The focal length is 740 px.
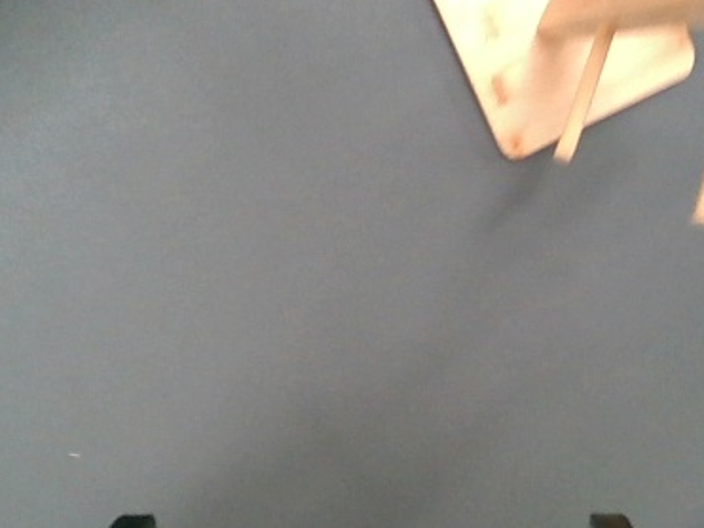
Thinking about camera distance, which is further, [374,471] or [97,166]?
[374,471]

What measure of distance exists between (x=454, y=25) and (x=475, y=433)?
13.18 inches

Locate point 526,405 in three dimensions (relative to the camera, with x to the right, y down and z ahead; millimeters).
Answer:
(150, 122, 619)

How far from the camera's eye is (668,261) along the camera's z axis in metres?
0.588

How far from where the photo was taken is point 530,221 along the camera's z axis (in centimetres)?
57.9

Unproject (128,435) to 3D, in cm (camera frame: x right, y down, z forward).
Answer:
(-18.6, 14.4, 62.4)

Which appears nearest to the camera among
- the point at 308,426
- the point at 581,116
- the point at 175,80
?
the point at 581,116

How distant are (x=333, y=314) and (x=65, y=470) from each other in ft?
0.867

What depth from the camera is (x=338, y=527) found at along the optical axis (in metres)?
0.648

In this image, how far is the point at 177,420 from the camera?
2.037 ft

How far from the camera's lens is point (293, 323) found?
23.62 inches

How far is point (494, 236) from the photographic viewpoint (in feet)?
1.911

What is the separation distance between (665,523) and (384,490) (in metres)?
0.263

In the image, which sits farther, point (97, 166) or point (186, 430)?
point (186, 430)

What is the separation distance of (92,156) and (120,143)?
24 mm

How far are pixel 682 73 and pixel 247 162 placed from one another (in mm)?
338

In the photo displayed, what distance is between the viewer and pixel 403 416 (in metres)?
0.621

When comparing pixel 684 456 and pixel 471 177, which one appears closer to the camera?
pixel 471 177

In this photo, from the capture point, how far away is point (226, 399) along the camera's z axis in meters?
0.617

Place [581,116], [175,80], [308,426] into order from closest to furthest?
[581,116] < [175,80] < [308,426]

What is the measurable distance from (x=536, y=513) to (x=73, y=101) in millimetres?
513

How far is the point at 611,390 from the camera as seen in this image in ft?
2.022

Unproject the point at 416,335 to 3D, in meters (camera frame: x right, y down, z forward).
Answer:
(0.054, 0.059, 0.603)
